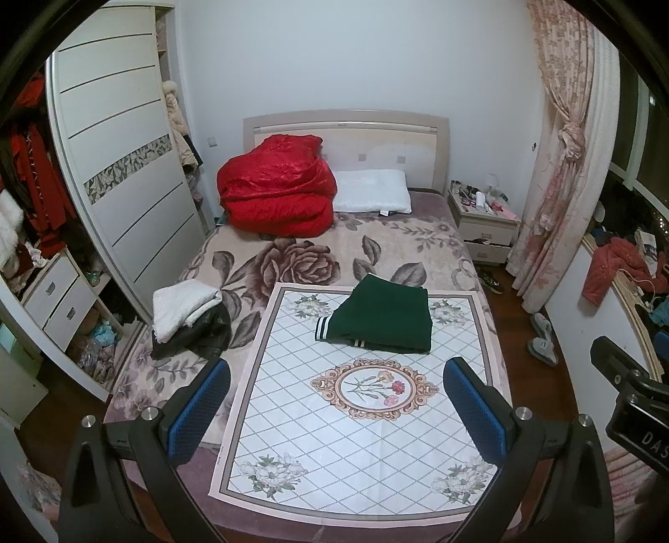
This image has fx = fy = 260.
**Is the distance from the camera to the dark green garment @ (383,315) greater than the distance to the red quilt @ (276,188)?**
No.

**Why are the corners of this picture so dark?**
The wide, fisheye-like view has a black curved border that cuts off the corners.

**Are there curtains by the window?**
Yes, patterned pink curtains hang beside the window.

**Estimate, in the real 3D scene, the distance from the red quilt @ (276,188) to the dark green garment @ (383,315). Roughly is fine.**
76 centimetres.

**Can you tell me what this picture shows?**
It shows a bedroom seen from above two blue-padded gripper jaws, with folded clothes and bedding on a floral bed, an open wardrobe on the left and a curtained window on the right.

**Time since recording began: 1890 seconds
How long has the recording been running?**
1890 seconds

